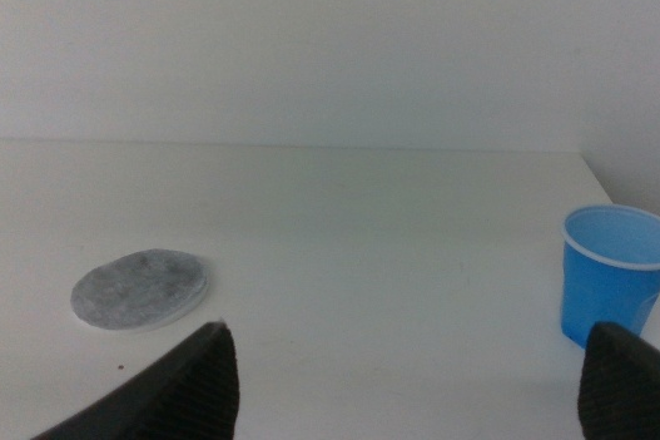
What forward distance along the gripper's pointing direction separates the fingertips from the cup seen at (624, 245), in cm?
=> 23.5 cm.
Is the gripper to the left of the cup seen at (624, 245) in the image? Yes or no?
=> Yes.
